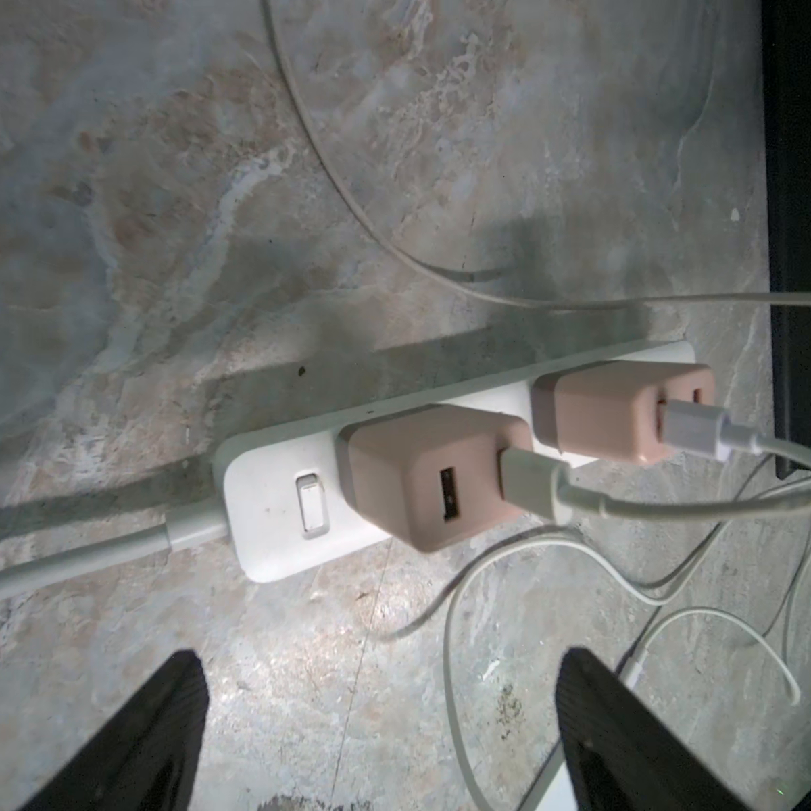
Query: How much farther forward along the gripper's pointing direction is the plug located at column 416, row 460 than the fingertips?
Result: 28 millimeters.
Query: Ignoring left-right and up-down, how far ahead of the fingers along the gripper's pointing direction is the white power strip located at column 295, row 525?
A: 95 millimeters
B: 47 millimeters
C: 191 millimeters
D: 383 millimeters
Result: B
Query: State whether the white power strip located at column 295, row 525 appears left or right of the gripper.
A: right
B: left
Result: B
